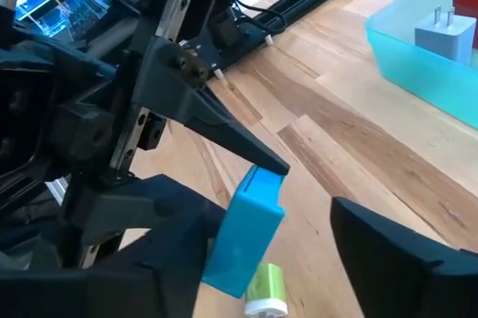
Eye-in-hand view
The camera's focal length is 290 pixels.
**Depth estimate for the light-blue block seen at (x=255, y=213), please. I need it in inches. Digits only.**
3.8

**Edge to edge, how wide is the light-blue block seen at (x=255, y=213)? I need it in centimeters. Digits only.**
1.7

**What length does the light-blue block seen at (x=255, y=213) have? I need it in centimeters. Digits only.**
5.4

